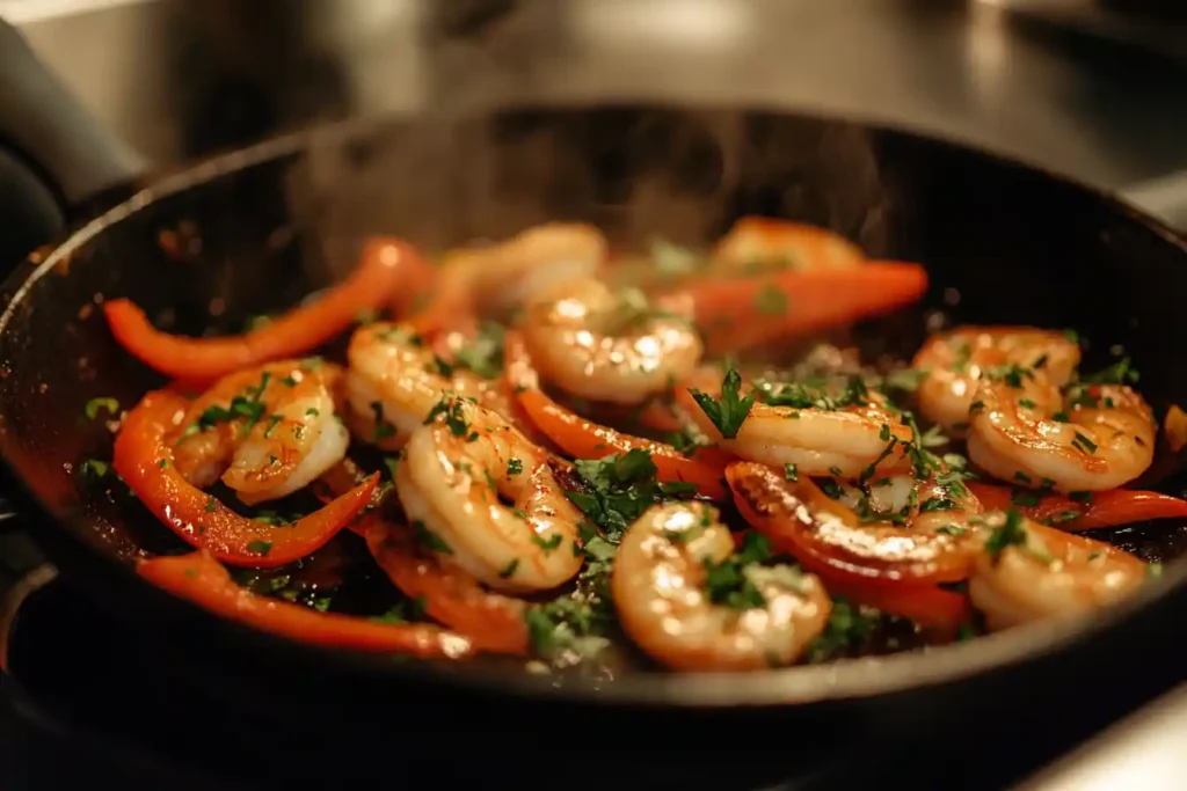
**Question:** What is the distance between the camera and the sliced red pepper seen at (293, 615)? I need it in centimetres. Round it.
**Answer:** 33 centimetres

